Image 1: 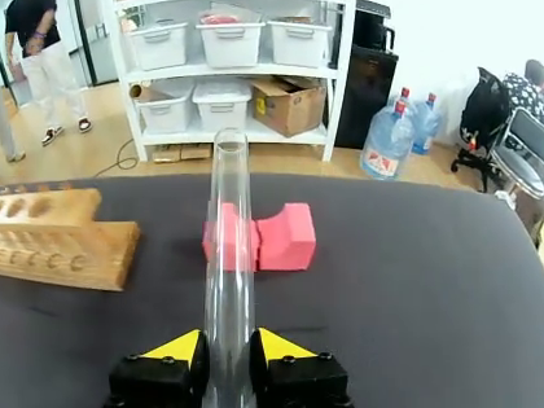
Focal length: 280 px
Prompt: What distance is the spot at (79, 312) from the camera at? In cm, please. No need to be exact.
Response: 17 cm.

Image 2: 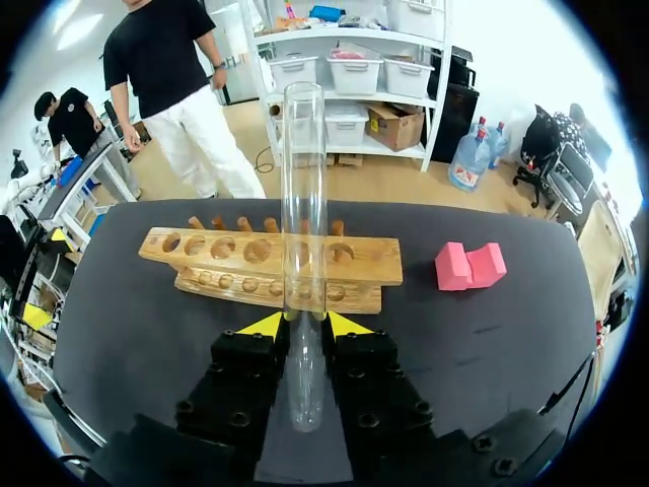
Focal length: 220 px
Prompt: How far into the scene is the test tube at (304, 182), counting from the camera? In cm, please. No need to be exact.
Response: 10 cm.

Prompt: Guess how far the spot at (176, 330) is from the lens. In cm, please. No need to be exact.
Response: 20 cm.

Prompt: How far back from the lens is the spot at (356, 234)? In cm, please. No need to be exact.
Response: 26 cm.

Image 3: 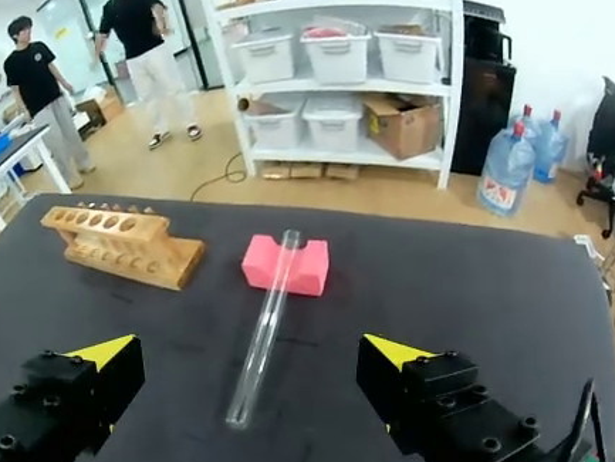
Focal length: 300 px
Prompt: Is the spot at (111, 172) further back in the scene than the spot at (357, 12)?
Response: Yes.

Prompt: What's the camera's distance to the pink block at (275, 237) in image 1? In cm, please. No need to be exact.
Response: 22 cm.

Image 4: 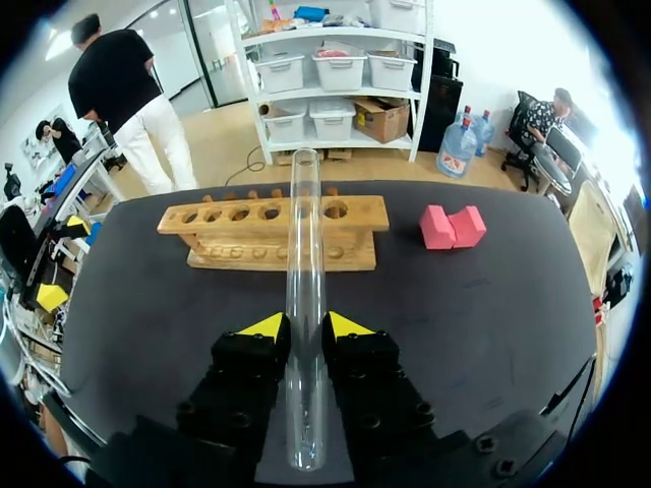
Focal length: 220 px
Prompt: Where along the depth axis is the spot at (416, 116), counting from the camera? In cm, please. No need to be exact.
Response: 121 cm.

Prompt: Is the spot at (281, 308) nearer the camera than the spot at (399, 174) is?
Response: Yes.

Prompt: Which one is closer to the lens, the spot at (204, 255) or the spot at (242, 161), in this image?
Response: The spot at (204, 255).

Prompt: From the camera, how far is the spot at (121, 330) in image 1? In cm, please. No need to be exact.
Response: 17 cm.

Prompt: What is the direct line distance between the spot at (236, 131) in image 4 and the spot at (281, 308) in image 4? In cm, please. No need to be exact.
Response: 240 cm.

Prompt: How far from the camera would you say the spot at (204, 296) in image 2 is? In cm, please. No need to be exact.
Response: 23 cm.

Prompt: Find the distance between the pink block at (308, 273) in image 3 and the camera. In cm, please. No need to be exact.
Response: 28 cm.

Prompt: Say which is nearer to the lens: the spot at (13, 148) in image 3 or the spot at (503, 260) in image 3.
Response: The spot at (503, 260) in image 3.

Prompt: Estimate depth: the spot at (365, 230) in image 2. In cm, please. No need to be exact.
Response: 26 cm.

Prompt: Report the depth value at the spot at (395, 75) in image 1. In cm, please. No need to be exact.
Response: 170 cm.

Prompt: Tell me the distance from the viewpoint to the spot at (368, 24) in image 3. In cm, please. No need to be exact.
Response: 142 cm.

